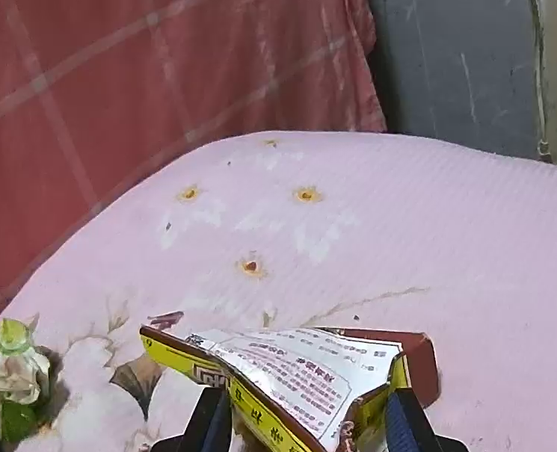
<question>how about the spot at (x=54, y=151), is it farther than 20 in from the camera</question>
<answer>No</answer>
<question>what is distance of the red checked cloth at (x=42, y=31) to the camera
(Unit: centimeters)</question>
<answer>Approximately 25.5 cm</answer>
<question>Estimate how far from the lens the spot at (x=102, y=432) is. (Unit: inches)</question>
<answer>Approximately 5.9 in</answer>
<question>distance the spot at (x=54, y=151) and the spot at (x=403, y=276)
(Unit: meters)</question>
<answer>Approximately 0.242 m</answer>
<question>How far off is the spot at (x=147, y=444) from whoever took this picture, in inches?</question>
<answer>Approximately 5.5 in</answer>
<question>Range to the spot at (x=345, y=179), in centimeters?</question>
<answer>Approximately 23.2 cm</answer>
